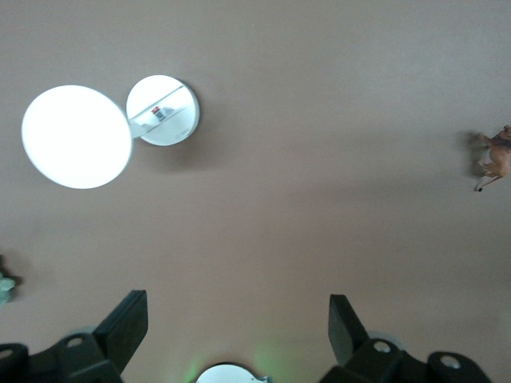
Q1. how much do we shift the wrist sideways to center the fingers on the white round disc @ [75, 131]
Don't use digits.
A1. twenty centimetres to the left

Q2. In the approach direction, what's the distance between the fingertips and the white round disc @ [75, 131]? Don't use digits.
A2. twenty centimetres

